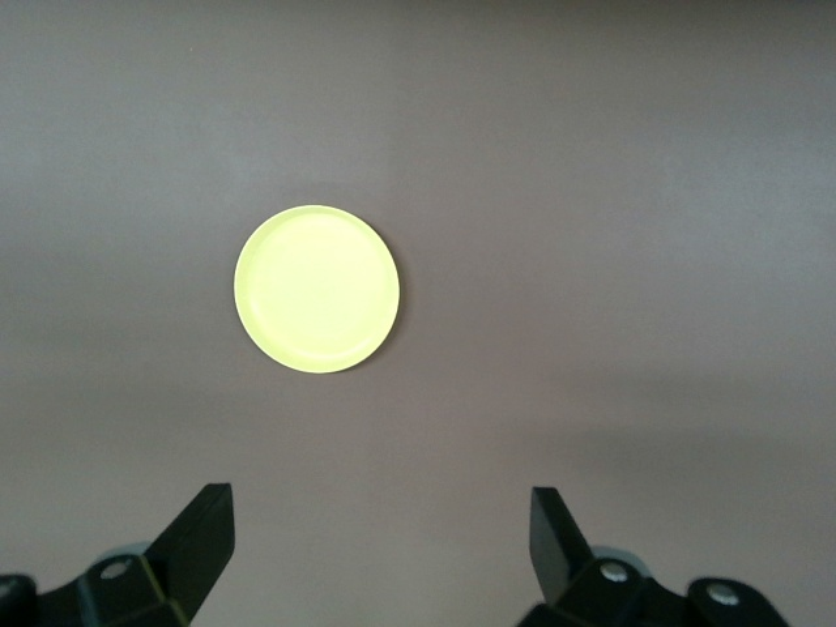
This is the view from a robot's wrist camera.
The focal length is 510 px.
Determine if the yellow plate seen at (318, 290) is positioned left of the end effector.
Options: No | Yes
Yes
Robot, how far forward along the approach axis is the yellow plate seen at (318, 290) from your fingertips?
Options: 88.7 cm | 41.4 cm | 190.0 cm
41.4 cm
